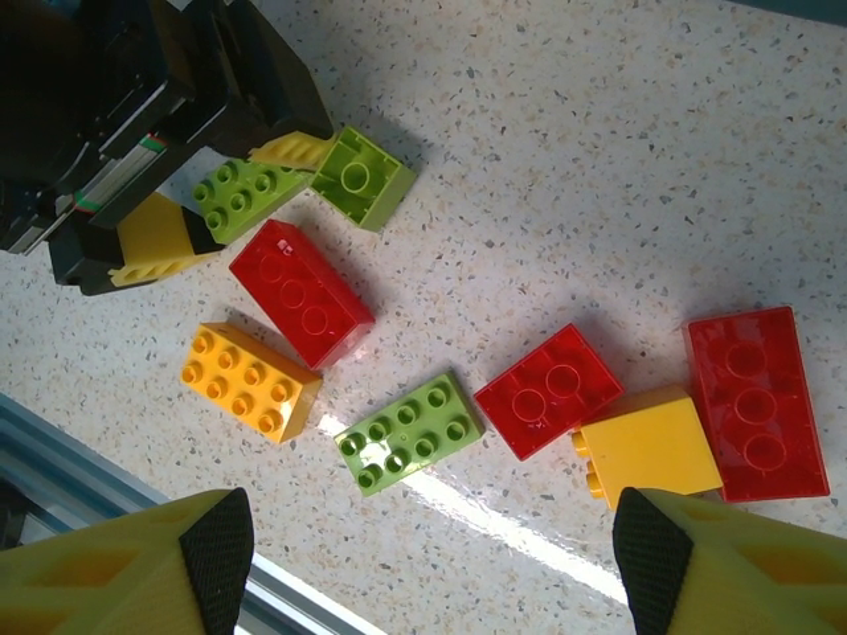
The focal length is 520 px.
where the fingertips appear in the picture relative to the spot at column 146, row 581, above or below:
above
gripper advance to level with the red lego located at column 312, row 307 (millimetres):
138
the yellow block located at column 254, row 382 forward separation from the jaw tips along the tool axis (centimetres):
13.2
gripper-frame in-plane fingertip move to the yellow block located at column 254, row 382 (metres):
0.080 left, 0.058 down
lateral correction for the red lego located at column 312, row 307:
left
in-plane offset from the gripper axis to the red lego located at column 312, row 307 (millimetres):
51 left, 22 down
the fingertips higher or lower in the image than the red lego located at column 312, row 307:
lower
